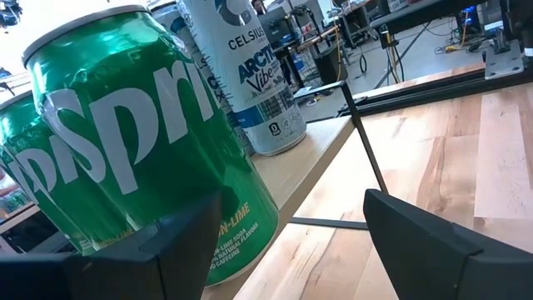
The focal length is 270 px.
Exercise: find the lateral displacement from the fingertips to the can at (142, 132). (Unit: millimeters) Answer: left 57 millimeters
